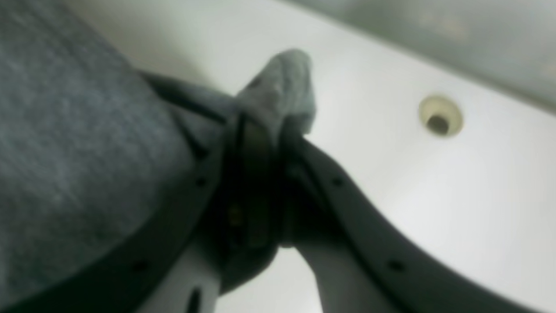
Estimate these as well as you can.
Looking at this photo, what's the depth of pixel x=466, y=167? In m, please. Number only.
0.464
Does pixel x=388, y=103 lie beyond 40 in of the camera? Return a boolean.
False
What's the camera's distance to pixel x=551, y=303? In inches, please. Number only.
16.4
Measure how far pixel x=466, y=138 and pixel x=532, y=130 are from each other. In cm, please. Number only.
11.3
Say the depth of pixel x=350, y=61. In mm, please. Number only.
496
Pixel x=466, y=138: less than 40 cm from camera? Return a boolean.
False
